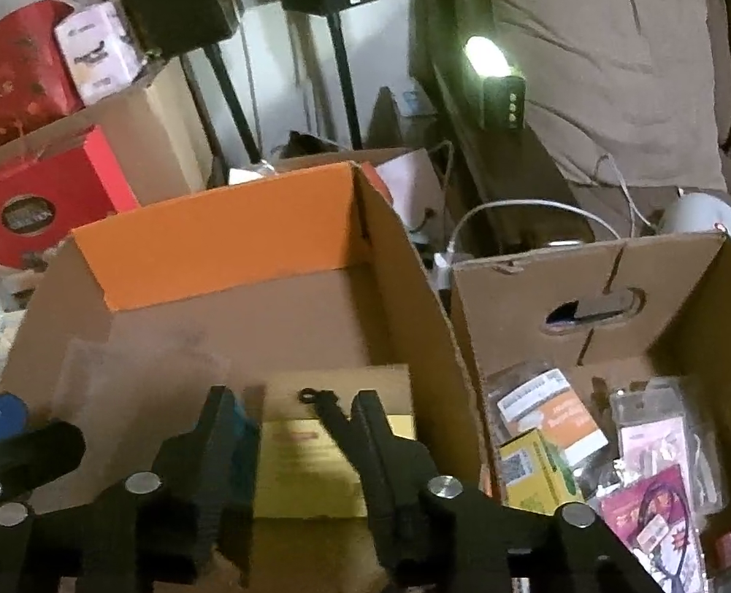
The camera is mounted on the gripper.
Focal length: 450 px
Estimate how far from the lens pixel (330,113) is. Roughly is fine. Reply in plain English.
The depth is 103cm.
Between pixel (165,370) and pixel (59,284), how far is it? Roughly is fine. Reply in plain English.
~11cm
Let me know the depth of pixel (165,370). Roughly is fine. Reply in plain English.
Estimated at 31cm.
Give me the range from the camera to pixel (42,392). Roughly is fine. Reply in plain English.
Close to 24cm.
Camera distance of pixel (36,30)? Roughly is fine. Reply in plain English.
Depth: 46cm.
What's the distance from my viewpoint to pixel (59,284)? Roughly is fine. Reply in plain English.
I'd say 28cm.
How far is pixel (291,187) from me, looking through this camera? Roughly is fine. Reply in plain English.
About 31cm.
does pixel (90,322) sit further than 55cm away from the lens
No.
